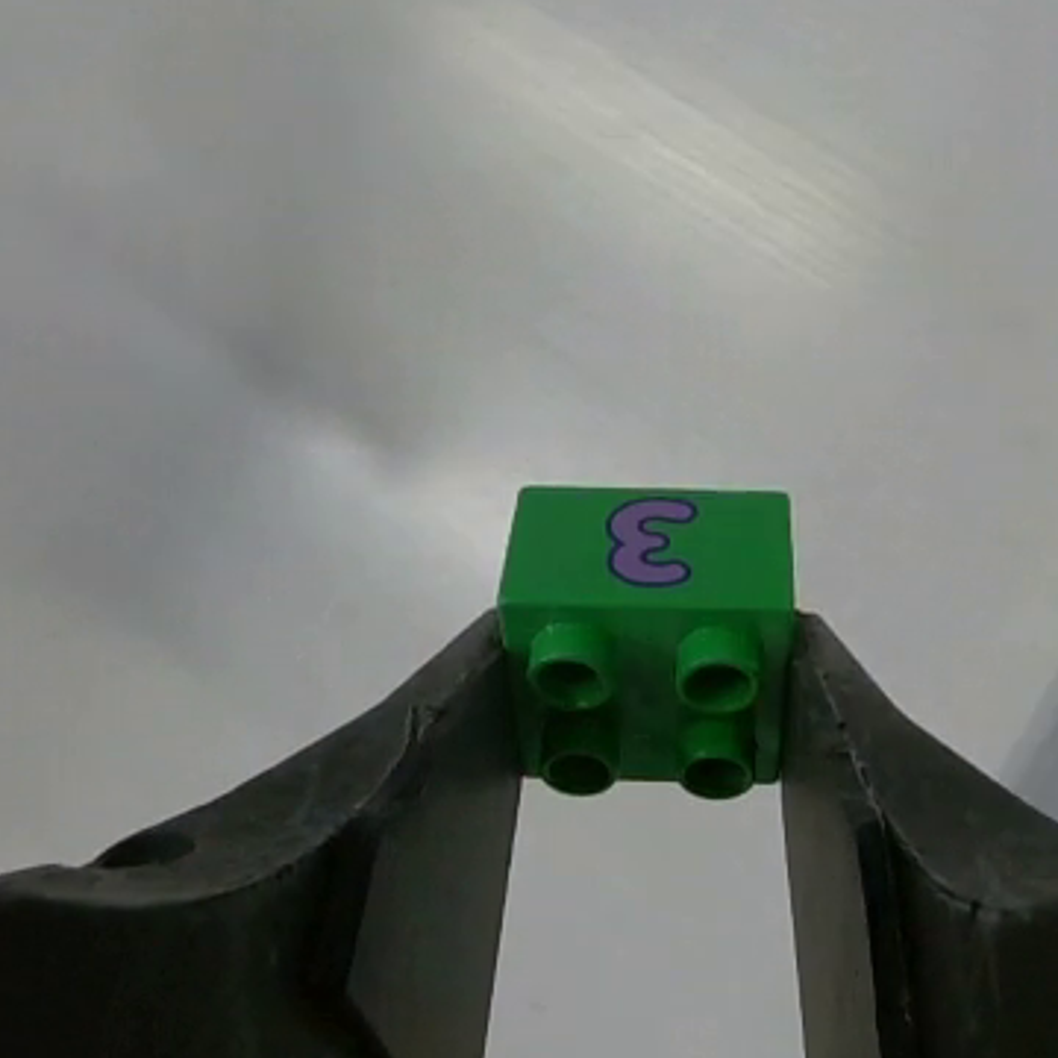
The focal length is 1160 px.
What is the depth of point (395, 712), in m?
0.106
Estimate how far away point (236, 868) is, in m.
0.069
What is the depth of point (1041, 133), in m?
0.340
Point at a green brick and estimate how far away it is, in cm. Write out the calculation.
Pixel: (648, 601)
Edge pixels: (502, 638), (790, 644)
Span in pixels = √((790 - 502)² + (644 - 638)²) = 288 px
True span ≈ 3.3 cm
Distance from the camera = focal length × true span / span in pixels = 1160 × 3.3 / 288 = 13.3 cm
